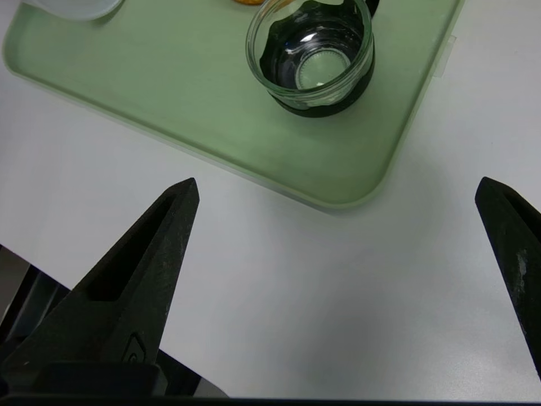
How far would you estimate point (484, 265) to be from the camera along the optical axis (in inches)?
8.16

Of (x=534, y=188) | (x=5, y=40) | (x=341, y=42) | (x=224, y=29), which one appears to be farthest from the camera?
(x=5, y=40)

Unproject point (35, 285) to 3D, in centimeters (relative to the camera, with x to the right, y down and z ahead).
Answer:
(-27.9, 9.8, 46.2)

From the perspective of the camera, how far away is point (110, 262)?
89mm

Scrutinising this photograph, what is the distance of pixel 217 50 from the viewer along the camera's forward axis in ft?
0.971

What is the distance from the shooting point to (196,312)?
268 millimetres

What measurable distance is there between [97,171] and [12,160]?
99 millimetres

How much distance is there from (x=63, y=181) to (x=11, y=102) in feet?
0.355

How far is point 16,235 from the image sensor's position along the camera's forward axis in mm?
339

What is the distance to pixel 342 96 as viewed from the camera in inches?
8.76

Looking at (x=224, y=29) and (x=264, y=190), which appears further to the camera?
(x=224, y=29)

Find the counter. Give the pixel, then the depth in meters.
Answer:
[532, 113], 0.211 meters

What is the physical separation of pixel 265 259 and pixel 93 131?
193 millimetres

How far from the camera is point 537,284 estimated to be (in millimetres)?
75

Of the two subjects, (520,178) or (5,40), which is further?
(5,40)

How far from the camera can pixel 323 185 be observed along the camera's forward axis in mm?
249

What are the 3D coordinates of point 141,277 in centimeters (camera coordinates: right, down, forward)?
(-2.9, 1.7, 8.5)

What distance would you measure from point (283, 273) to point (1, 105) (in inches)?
12.71
